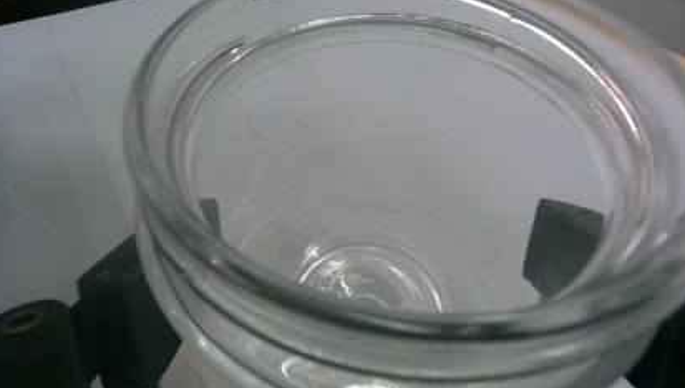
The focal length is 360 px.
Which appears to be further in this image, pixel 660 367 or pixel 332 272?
pixel 332 272

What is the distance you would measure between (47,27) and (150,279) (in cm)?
40.2

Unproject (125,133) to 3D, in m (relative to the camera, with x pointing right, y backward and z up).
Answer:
(-0.151, -0.248, 0.042)

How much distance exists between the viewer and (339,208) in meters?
0.217

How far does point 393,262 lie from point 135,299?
0.501 feet

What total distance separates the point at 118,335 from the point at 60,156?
241 millimetres

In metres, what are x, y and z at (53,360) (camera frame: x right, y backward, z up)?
(-0.041, -0.051, -0.024)

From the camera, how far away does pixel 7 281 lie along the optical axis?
18.7 cm

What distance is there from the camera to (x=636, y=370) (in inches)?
2.62

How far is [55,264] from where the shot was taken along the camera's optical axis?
0.634ft

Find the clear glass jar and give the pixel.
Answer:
(405, 211)

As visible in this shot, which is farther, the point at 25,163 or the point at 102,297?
the point at 25,163

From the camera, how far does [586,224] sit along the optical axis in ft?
0.268

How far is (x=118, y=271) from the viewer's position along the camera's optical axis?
0.207ft

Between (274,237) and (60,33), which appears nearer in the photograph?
(274,237)

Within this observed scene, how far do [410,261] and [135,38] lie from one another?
1.046ft

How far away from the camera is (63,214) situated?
0.698ft

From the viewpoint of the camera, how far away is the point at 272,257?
19.7cm
